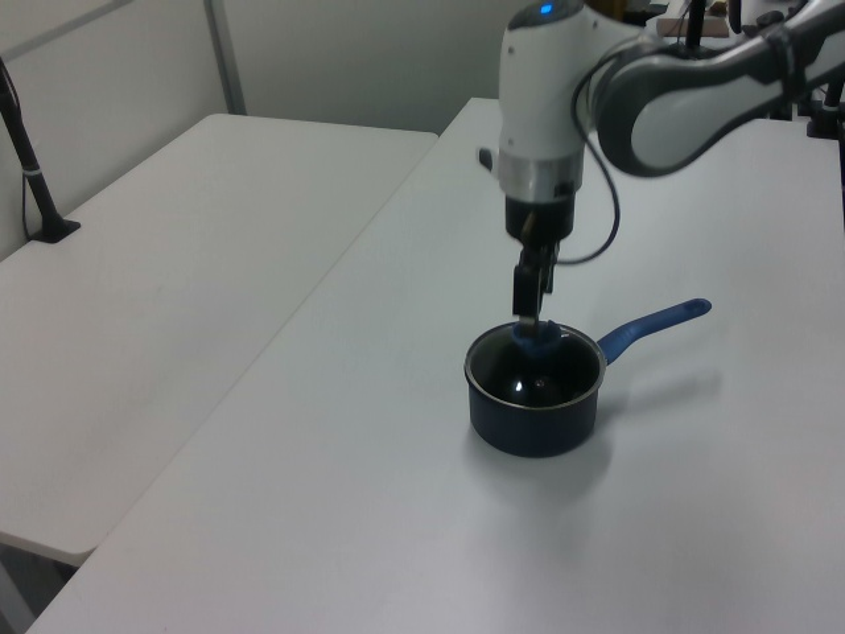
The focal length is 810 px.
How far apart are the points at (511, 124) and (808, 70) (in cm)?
26.3
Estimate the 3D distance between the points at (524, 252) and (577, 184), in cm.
9.2
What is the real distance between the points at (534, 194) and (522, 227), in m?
0.046
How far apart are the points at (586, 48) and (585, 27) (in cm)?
1.9
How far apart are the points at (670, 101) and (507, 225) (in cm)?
23.8
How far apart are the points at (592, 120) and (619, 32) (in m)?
0.085
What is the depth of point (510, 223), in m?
0.859
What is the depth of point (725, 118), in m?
0.692
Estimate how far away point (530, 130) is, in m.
0.777
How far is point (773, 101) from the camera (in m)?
0.694
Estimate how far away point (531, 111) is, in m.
0.762
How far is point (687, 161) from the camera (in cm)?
71.4
